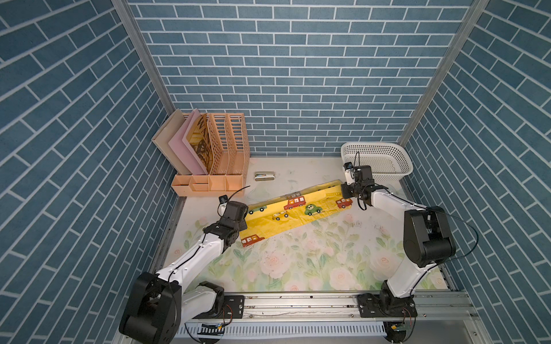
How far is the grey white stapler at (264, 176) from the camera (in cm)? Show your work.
Endpoints: (253, 176), (275, 176)
Actual size ≈ 11.3 cm
Apparent size = 275 - 253 = 22 px
Focal length ≈ 210 px
Depth = focal length × actual size / apparent size = 210 × 11.3 / 22 = 107.9 cm
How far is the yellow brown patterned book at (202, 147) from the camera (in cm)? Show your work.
Endpoints: (196, 123), (207, 171)
Actual size ≈ 23.7 cm
Apparent size = √((207 - 196)² + (171 - 123)²) = 49 px
Depth = focal length × actual size / apparent size = 210 × 23.7 / 49 = 101.6 cm
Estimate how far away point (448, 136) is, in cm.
86.1
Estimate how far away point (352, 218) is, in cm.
98.7
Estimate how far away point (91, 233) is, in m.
0.610
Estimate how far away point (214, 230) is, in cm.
61.9
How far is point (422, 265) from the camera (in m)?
0.507
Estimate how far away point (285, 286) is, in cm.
79.9
